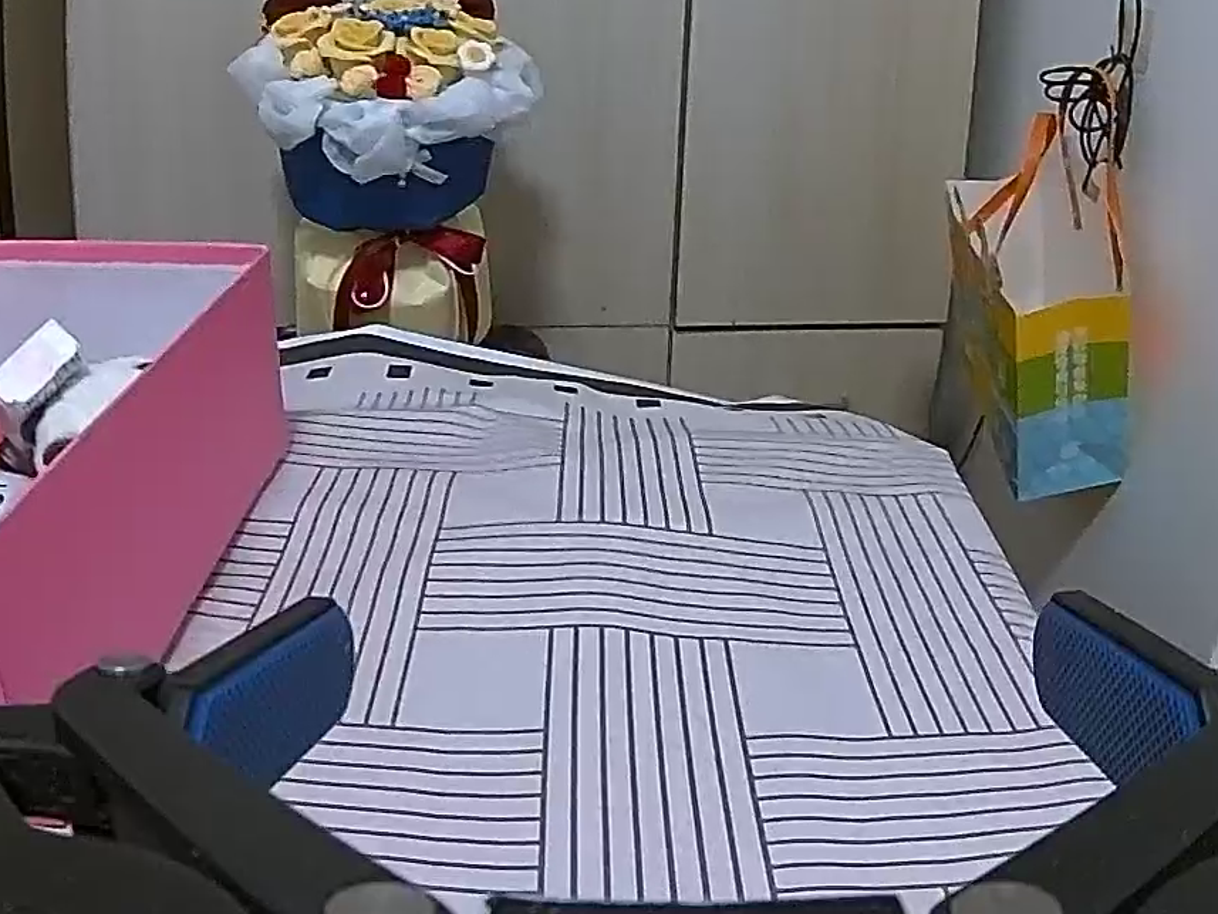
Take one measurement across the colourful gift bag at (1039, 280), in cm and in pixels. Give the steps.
Real span ≈ 32.8 cm
Edges: (1035, 120), (1046, 497)
Span in the image = √((1046 - 1035)² + (497 - 120)²) = 377 px
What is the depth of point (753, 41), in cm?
115.3
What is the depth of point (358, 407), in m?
0.596
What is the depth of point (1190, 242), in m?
0.783
